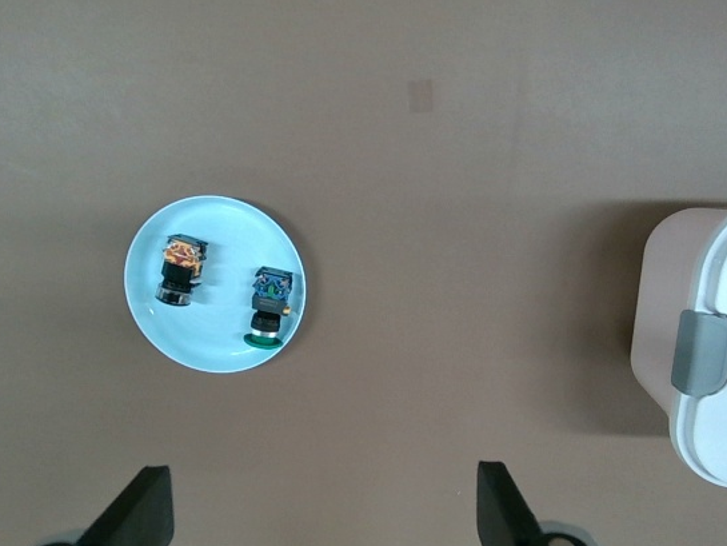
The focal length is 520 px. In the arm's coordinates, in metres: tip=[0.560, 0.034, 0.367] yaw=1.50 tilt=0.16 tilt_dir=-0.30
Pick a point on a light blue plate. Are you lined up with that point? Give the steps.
Light blue plate: at (200, 335)
Going straight down, the gripper lands at: (363, 251)
Offset right in the picture ~ -0.174 m
Offset up in the picture ~ -0.089 m
Picture right, in the arm's axes = (cos(yaw), sin(yaw)) = (cos(1.50), sin(1.50)) = (0.071, 0.997)
Picture up, in the arm's axes = (-sin(yaw), cos(yaw)) = (-0.997, 0.071)
Move = offset right * picture right + offset up * picture up = -0.174 * (0.071, 0.997) + (-0.089) * (-0.997, 0.071) = (0.076, -0.180) m
Goal = tip + move = (0.560, 0.034) + (0.076, -0.180) = (0.636, -0.146) m
Length of the move = sqrt(0.076**2 + (-0.180)**2) = 0.195 m
Lined up (within 0.02 m)? 0.195 >= 0.02, so no
